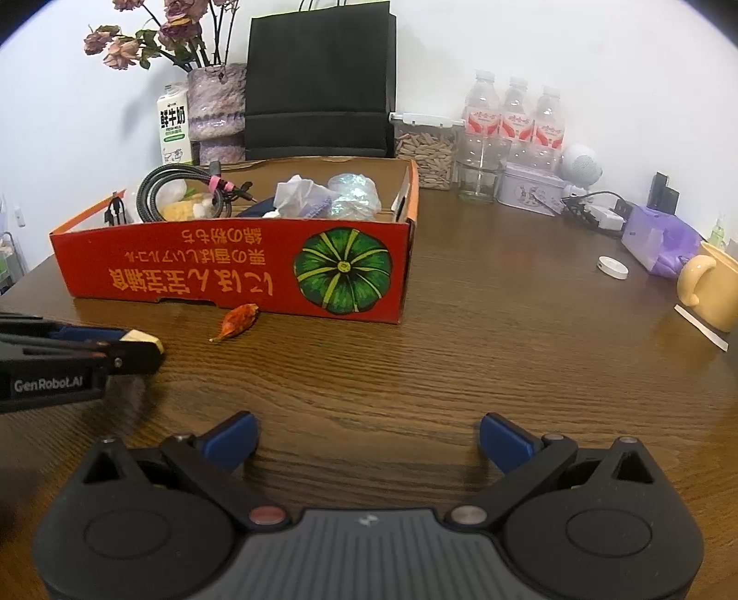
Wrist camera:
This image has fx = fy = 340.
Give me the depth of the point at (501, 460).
4.5 inches

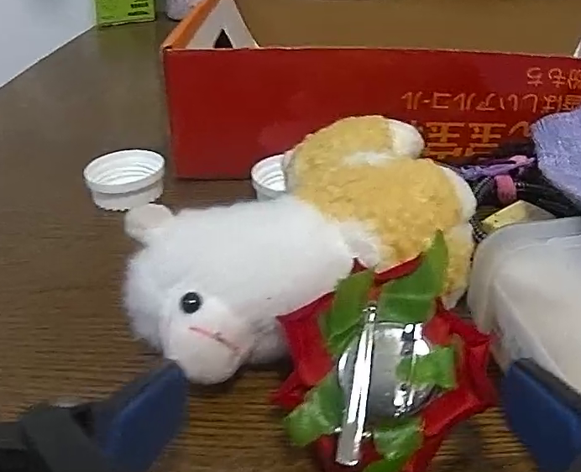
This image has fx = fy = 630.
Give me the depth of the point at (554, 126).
11.3 inches

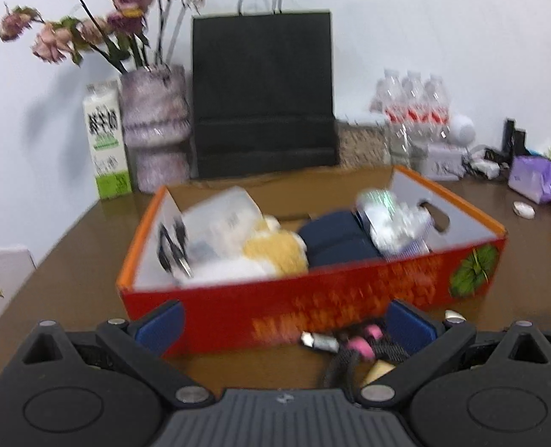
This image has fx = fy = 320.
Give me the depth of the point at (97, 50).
17.2 inches

